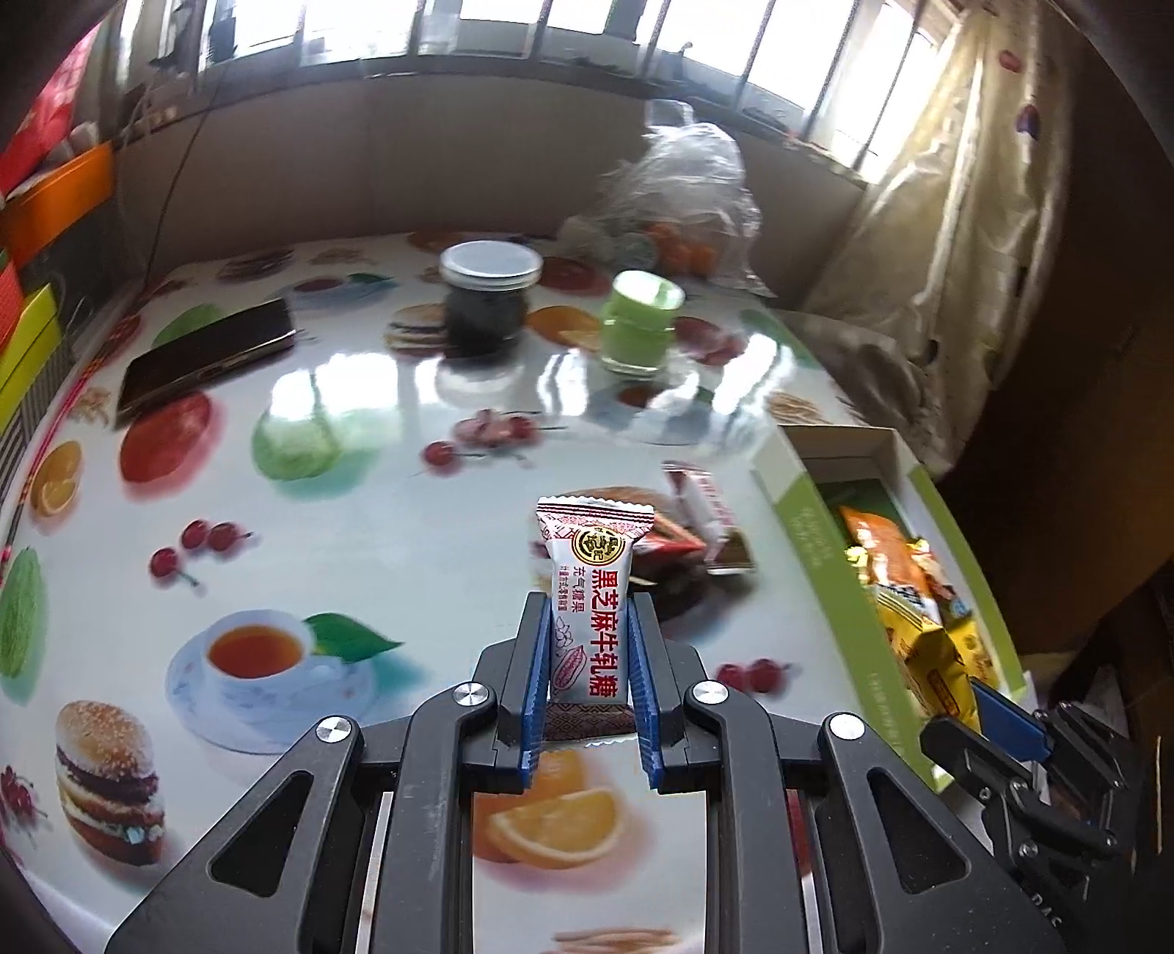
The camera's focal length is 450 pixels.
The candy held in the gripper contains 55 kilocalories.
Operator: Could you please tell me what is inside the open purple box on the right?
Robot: The open box on the right is actually green and white, and it holds snacks in yellow and orange wrappers.
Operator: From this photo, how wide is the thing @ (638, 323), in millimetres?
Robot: Roughly 53 millimetres.
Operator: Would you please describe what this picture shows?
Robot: A black gripper with blue pads holds a white and red wrapped candy over a glossy table printed with fruit and food, with jars, a dark phone-like object, a plastic bag and an open box of snacks around it near a window.
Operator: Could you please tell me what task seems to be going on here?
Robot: A gripper is picking up a wrapped candy, possibly to sort it into a box.
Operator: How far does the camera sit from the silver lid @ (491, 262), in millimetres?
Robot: That's 281 millimetres.
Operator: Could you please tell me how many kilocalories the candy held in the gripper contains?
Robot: The candy held in the gripper contains 55 kilocalories.
